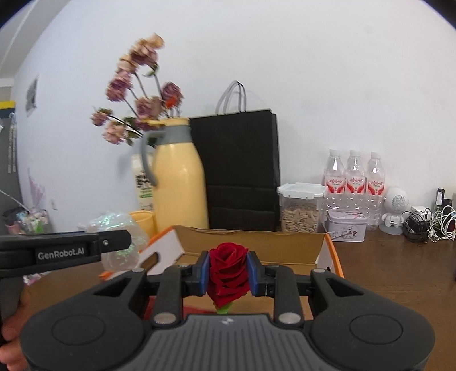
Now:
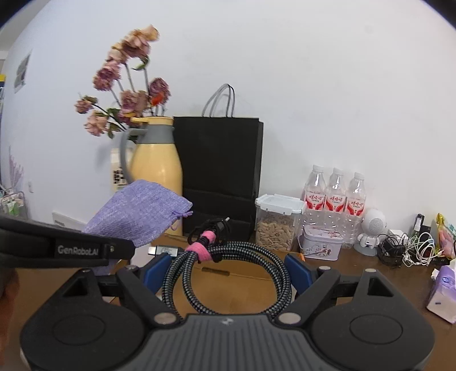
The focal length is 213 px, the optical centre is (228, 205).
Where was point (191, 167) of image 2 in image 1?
[211, 164]
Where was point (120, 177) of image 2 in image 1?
[143, 181]
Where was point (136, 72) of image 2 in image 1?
[147, 79]
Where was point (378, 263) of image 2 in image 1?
[405, 241]
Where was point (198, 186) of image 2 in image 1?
[220, 181]
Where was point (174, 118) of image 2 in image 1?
[190, 119]
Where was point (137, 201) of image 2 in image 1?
moved
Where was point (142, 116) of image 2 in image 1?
[158, 119]
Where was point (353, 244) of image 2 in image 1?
[378, 225]
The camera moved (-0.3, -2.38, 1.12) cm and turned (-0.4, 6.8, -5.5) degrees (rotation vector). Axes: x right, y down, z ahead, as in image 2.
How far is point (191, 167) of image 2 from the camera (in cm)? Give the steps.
Match in image 1: (211, 164)
Lens distortion: small
Corrected for the turn = (211, 164) rotated by (0.4, -6.8, 5.5) degrees = (189, 159)
Shift in y = 159 - 167 = -8 px, too small to triangulate
Estimated depth ≈ 57.3 cm
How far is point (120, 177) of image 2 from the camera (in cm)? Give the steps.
Match in image 1: (143, 181)
Lens distortion: too large to triangulate
Estimated depth ≈ 55.8 cm
